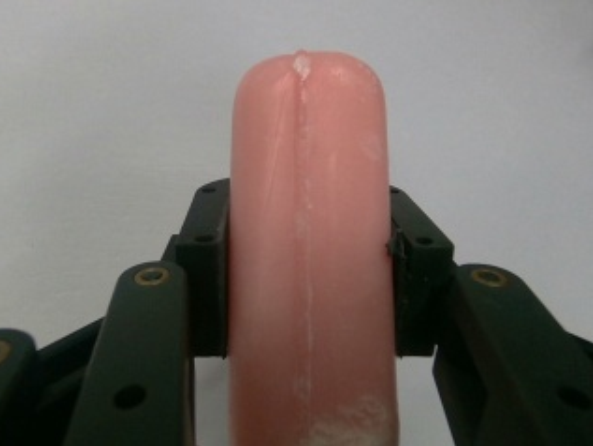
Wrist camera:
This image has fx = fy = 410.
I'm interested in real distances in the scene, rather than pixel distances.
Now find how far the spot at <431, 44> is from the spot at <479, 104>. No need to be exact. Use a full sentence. The spot at <431, 44> lies at a distance from the spot at <479, 104> of about 4 centimeters.
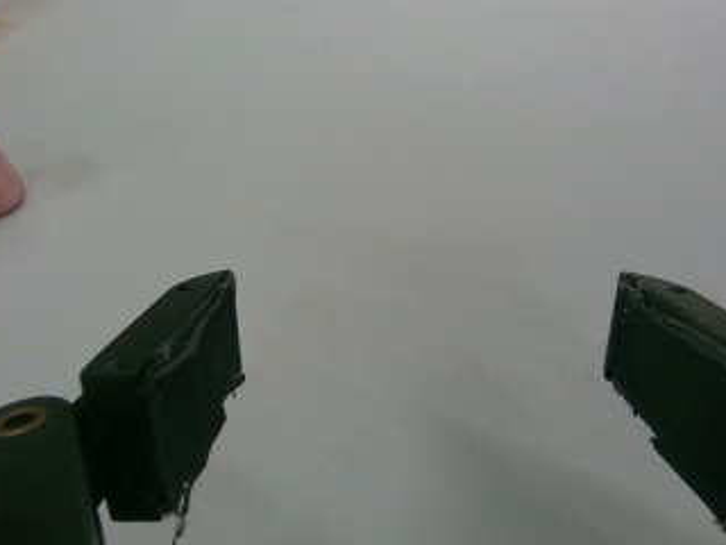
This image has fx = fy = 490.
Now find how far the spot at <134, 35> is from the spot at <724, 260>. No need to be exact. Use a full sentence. The spot at <134, 35> lies at a distance from the spot at <724, 260> of about 37 centimeters.
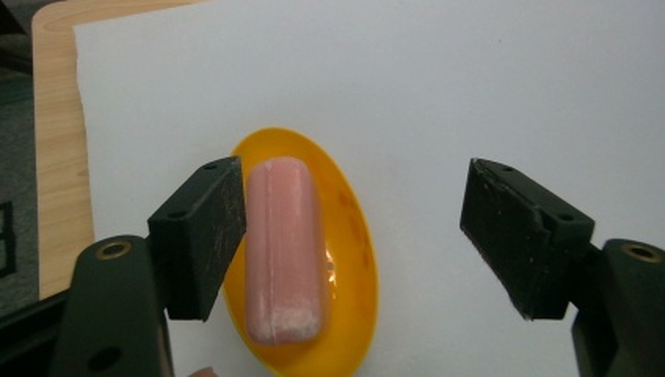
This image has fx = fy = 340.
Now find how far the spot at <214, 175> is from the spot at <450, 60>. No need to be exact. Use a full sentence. The spot at <214, 175> lies at a distance from the spot at <450, 60> of about 27 centimeters.
